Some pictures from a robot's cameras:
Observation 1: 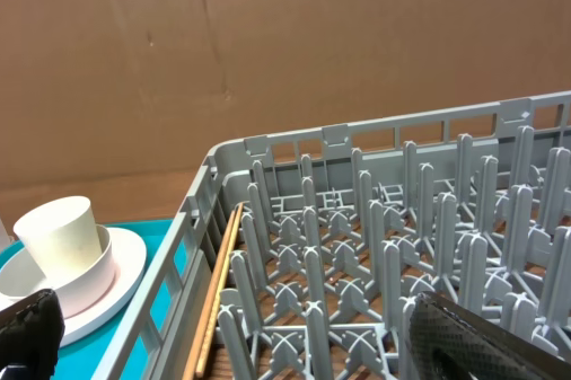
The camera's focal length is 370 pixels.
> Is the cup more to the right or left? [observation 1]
left
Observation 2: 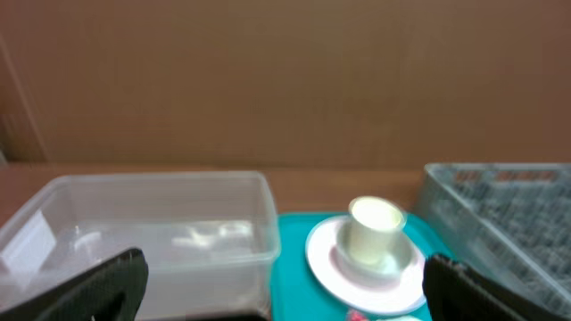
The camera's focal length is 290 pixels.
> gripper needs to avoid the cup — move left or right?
left
